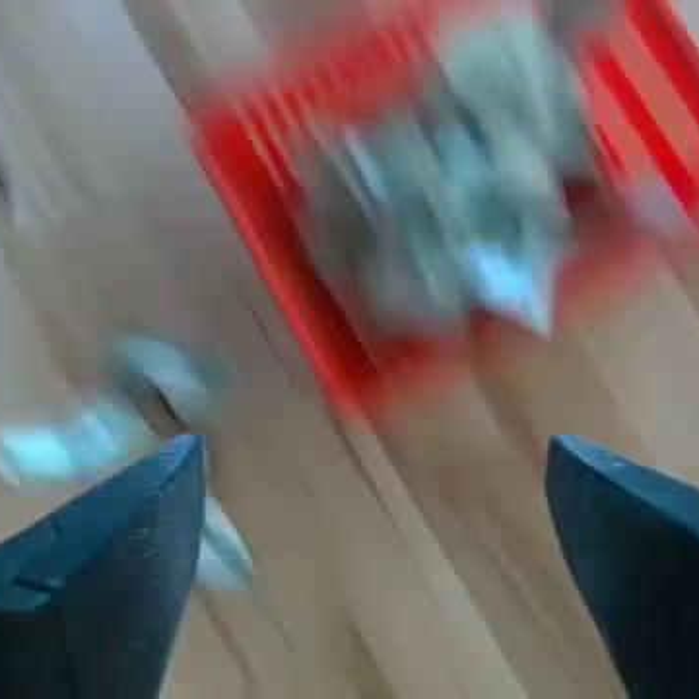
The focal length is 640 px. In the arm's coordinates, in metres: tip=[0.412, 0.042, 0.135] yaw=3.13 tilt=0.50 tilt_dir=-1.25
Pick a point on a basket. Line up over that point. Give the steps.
Basket: pixel (684, 162)
Where the gripper would land: (413, 438)
Error right in the image ~ 0.094 m
Error up in the image ~ 0.096 m
Image right, in the arm's axes = (cos(yaw), sin(yaw)) = (cos(3.13), sin(3.13)) = (-1.000, 0.012)
Image up, in the arm's axes = (-sin(yaw), cos(yaw)) = (-0.012, -1.000)
Move = error right * image right + error up * image up = 0.094 * (-1.000, 0.012) + 0.096 * (-0.012, -1.000) = (-0.095, -0.095) m
Target = tip + move = (0.412, 0.042) + (-0.095, -0.095) = (0.317, -0.053) m
Length of the move = sqrt((-0.095)**2 + (-0.095)**2) = 0.134 m
Lined up before the move (within 0.02 m)? 0.134 >= 0.02, so no
